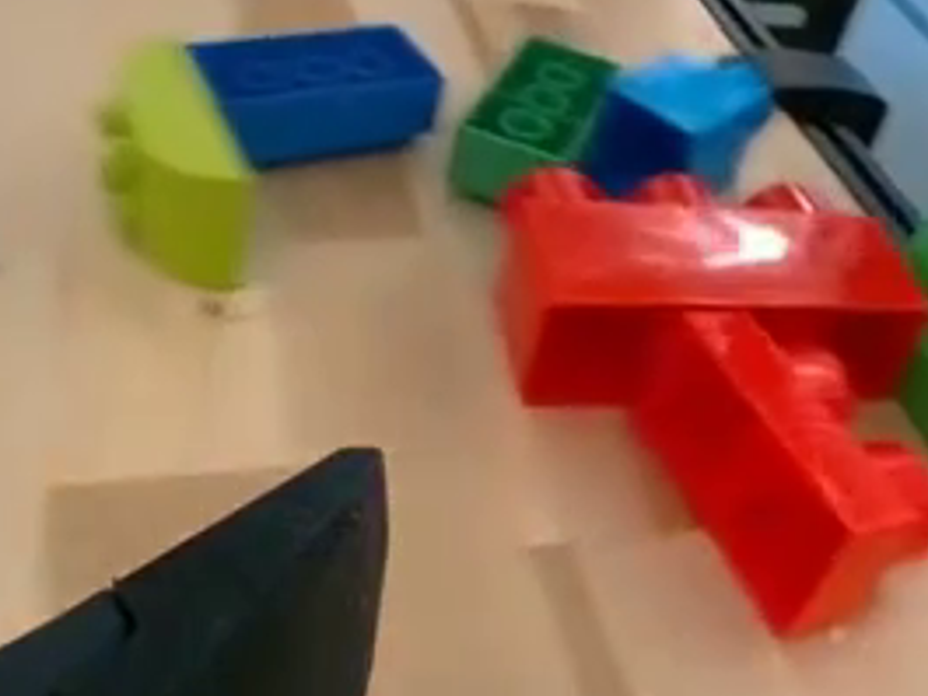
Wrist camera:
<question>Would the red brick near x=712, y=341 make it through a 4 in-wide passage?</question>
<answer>yes</answer>
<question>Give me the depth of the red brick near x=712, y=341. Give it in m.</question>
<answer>around 0.240 m</answer>
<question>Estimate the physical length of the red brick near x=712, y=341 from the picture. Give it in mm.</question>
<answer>around 68 mm</answer>
